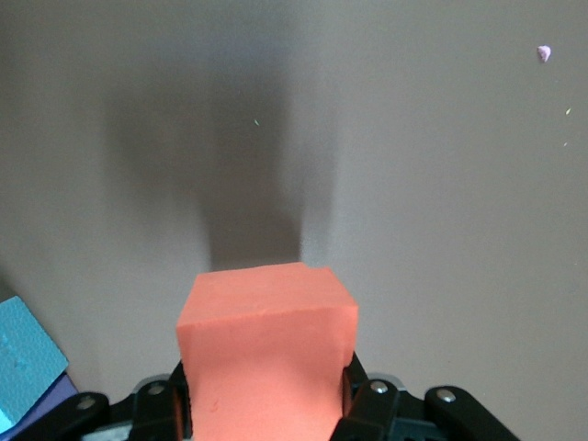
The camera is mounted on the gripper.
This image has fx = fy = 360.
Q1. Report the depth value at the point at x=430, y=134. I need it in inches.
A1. 9.6 in

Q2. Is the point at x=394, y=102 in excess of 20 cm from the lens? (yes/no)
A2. yes

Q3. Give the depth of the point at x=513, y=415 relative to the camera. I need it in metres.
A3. 0.300 m

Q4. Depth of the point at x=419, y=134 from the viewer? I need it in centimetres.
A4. 24.2 cm

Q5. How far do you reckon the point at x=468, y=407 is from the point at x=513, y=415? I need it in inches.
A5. 10.5 in

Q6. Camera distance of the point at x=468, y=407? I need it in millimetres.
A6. 101 mm

